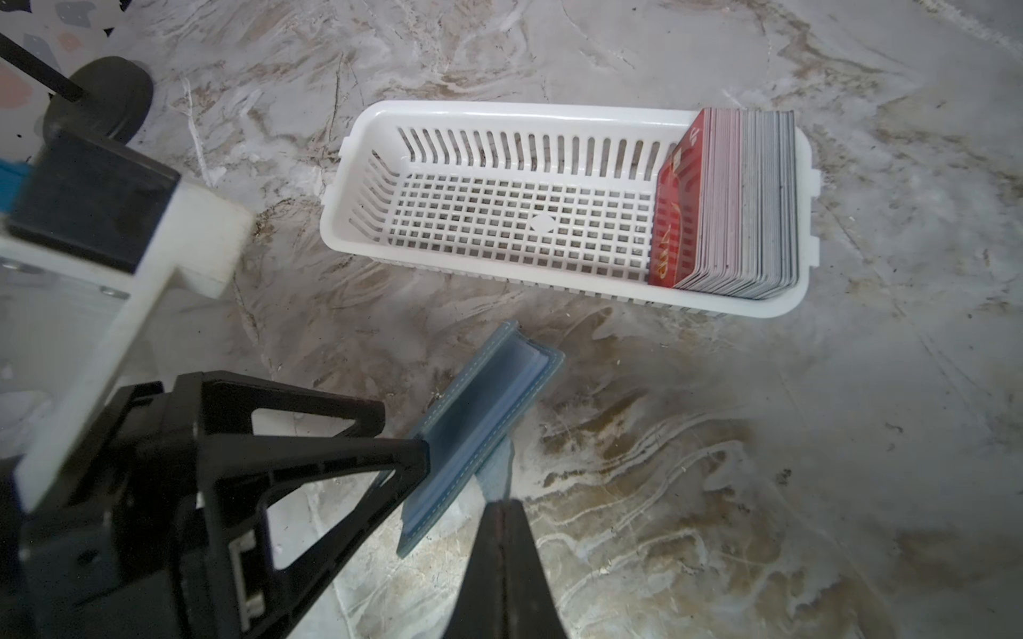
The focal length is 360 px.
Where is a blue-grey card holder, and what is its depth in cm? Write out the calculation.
Pixel: (488, 414)
Edges: (427, 412), (487, 459)
Size in pixels = sqrt((487 - 427)^2 + (459 - 412)^2) = 76 px
Actual size: about 3.4 cm
Distance = focal length * actual size / size in pixels = 360 * 3.4 / 76 = 16.1 cm
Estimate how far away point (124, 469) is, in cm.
9.9
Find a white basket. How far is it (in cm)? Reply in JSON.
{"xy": [485, 189], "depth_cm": 25.8}
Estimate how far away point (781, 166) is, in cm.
16.7
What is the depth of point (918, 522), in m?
0.169
